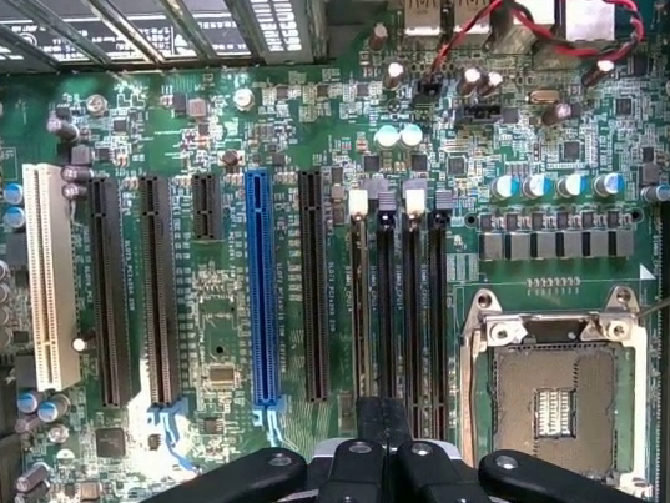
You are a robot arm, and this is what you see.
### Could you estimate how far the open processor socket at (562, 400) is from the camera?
19.6cm

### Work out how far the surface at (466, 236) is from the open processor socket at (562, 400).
7.8cm

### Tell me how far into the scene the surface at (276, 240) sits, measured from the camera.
19.9cm

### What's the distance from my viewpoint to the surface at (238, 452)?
20.1cm

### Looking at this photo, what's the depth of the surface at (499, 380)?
19.7cm

